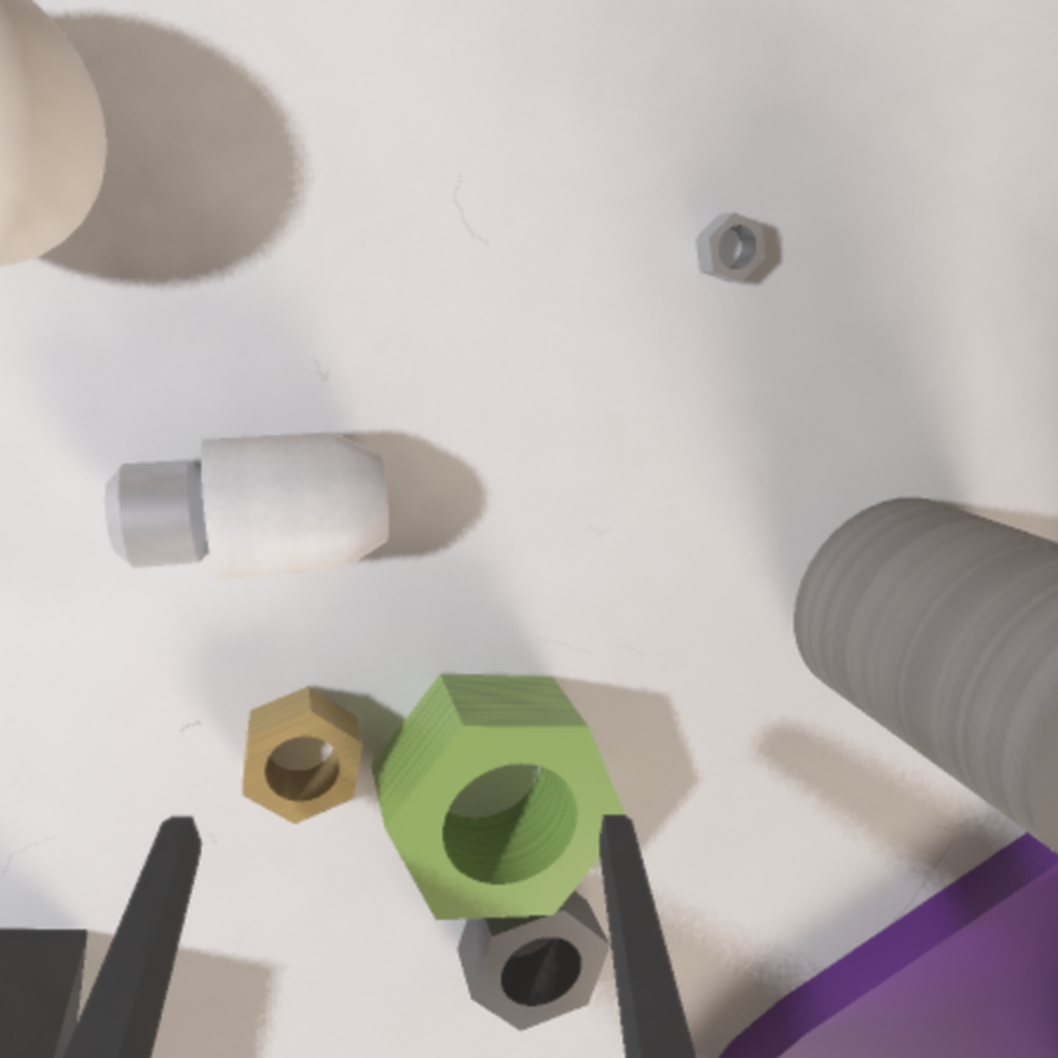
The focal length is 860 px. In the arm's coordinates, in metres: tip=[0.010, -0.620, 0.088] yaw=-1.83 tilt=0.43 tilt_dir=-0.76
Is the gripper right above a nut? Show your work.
Nut: pixel (312, 782)
Where the gripper would land: (372, 716)
Offset right in the picture ≈ -0.012 m
Offset up in the picture ≈ -0.009 m
Picture right, in the arm's axes = (cos(yaw), sin(yaw)) = (cos(-1.83), sin(-1.83)) = (-0.256, -0.967)
Picture up, in the arm's axes = (-sin(yaw), cos(yaw)) = (0.967, -0.256)
Move = offset right · picture right + offset up · picture up = -0.012 · (-0.256, -0.967) + (-0.009) · (0.967, -0.256) = (-0.006, 0.014) m
New position = tip + move = (0.010, -0.620) + (-0.006, 0.014) = (0.004, -0.606) m
Length of the move = √((-0.006)² + 0.014²) = 0.015 m
Lined up (within 0.02 m)? 0.015 < 0.02, so yes
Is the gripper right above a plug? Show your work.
Plug: pixel (253, 506)
Where the gripper would land: (372, 716)
Offset right in the picture ≈ -0.018 m
Offset up in the picture ≈ 0.047 m
Picture right, in the arm's axes = (cos(yaw), sin(yaw)) = (cos(-1.83), sin(-1.83)) = (-0.256, -0.967)
Picture up, in the arm's axes = (-sin(yaw), cos(yaw)) = (0.967, -0.256)
Move = offset right · picture right + offset up · picture up = -0.018 · (-0.256, -0.967) + 0.047 · (0.967, -0.256) = (0.050, 0.005) m
New position = tip + move = (0.010, -0.620) + (0.050, 0.005) = (0.060, -0.615) m
Length of the move = √(0.050² + 0.005²) = 0.050 m
Lined up (within 0.02 m)? 0.050 ≥ 0.02, so no
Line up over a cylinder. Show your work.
Cylinder: pixel (1026, 672)
Where the gripper would land: (372, 716)
Offset right in the picture ≈ 0.088 m
Offset up in the picture ≈ 0.024 m
Picture right, in the arm's axes = (cos(yaw), sin(yaw)) = (cos(-1.83), sin(-1.83)) = (-0.256, -0.967)
Picture up, in the arm's axes = (-sin(yaw), cos(yaw)) = (0.967, -0.256)
Move = offset right · picture right + offset up · picture up = 0.088 · (-0.256, -0.967) + 0.024 · (0.967, -0.256) = (0.001, -0.091) m
New position = tip + move = (0.010, -0.620) + (0.001, -0.091) = (0.011, -0.711) m
Length of the move = √(0.001² + (-0.091)²) = 0.091 m
Lined up already (within 0.02 m)? 0.091 ≥ 0.02, so no
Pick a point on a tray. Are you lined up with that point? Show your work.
Tray: pixel (991, 998)
Where the gripper would land: (372, 716)
Offset right in the picture ≈ 0.155 m
Offset up in the picture ≈ -0.097 m
Picture right, in the arm's axes = (cos(yaw), sin(yaw)) = (cos(-1.83), sin(-1.83)) = (-0.256, -0.967)
Picture up, in the arm's axes = (-sin(yaw), cos(yaw)) = (0.967, -0.256)
Move = offset right · picture right + offset up · picture up = 0.155 · (-0.256, -0.967) + (-0.097) · (0.967, -0.256) = (-0.133, -0.125) m
New position = tip + move = (0.010, -0.620) + (-0.133, -0.125) = (-0.123, -0.745) m
Length of the move = √((-0.133)² + (-0.125)²) = 0.183 m
Lined up (within 0.02 m)? 0.183 ≥ 0.02, so no
